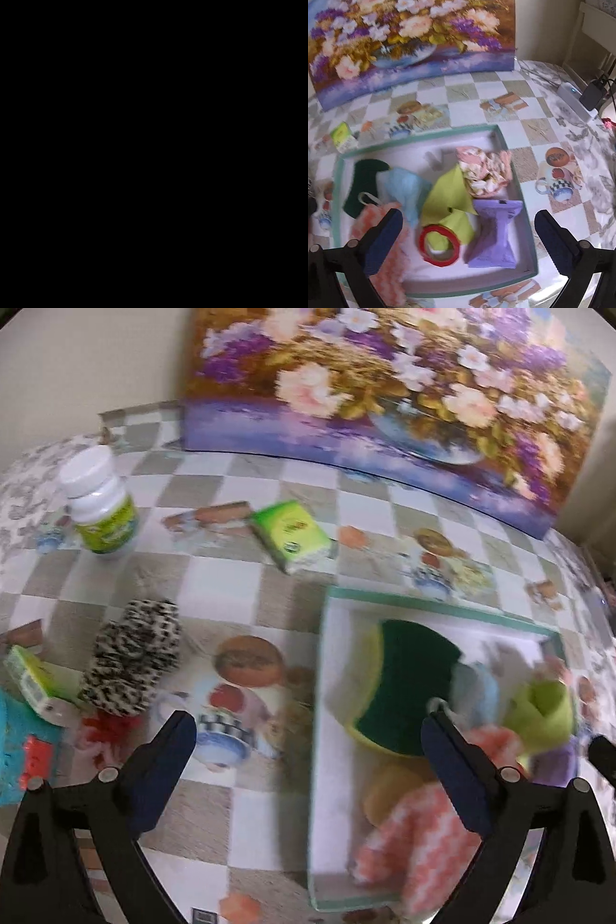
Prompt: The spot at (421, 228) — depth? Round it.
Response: 20 centimetres

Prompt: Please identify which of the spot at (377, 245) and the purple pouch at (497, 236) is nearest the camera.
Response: the spot at (377, 245)

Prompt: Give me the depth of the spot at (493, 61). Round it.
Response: 36 centimetres

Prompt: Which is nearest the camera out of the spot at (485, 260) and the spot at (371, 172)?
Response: the spot at (485, 260)

